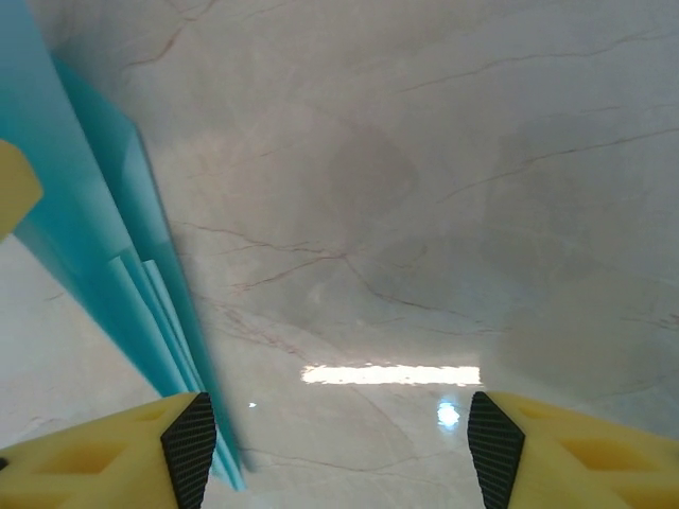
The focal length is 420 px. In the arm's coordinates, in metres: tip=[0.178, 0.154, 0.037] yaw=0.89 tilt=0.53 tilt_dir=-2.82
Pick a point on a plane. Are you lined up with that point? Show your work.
Plane: at (107, 265)
Going straight down, the gripper lands at: (388, 359)
Gap right in the image ~ -0.097 m
Gap up in the image ~ 0.024 m
Image right, in the arm's axes = (cos(yaw), sin(yaw)) = (cos(0.89), sin(0.89)) = (0.629, 0.777)
Image up, in the arm's axes = (-sin(yaw), cos(yaw)) = (-0.777, 0.629)
Move = gap right * image right + gap up * image up = -0.097 * (0.629, 0.777) + 0.024 * (-0.777, 0.629) = (-0.080, -0.060) m
Goal = tip + move = (0.178, 0.154) + (-0.080, -0.060) = (0.098, 0.094) m
Distance to move = sqrt((-0.080)**2 + (-0.060)**2) = 0.100 m
Lined up (within 0.02 m)? 0.100 >= 0.02, so no
